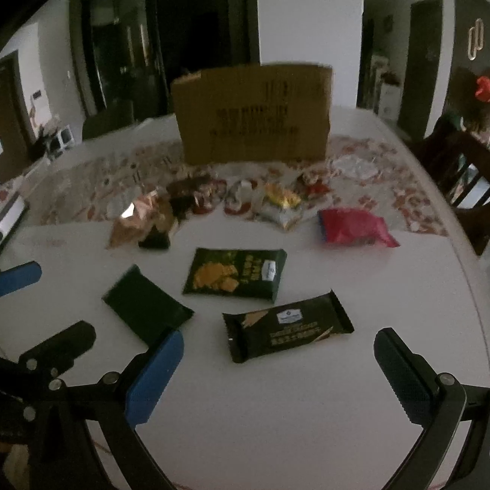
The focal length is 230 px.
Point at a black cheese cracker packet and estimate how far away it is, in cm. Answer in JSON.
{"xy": [261, 332], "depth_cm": 16.4}
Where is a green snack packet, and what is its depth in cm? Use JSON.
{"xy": [226, 273], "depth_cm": 19.7}
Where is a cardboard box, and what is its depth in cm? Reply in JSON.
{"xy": [249, 113], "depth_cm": 28.0}
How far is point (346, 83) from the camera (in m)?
1.078
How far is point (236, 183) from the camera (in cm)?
30.7
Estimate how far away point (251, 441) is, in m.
0.121
